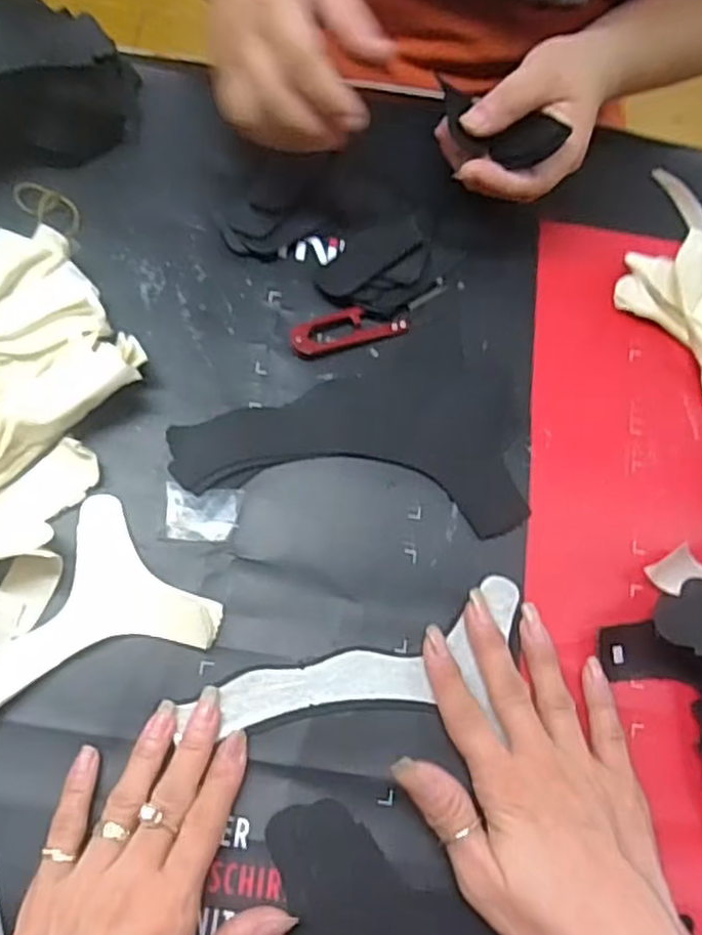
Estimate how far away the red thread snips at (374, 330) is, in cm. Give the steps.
Edge pixels: (289, 334), (442, 288)
Actual size ~ 9.4 cm
Size in pixels = sqrt((442 - 289)**2 + (334 - 288)**2) = 160 px
Focal length ~ 730 px
Distance = focal length * actual size / size in pixels = 730 * 9.4 / 160 = 42.9 cm
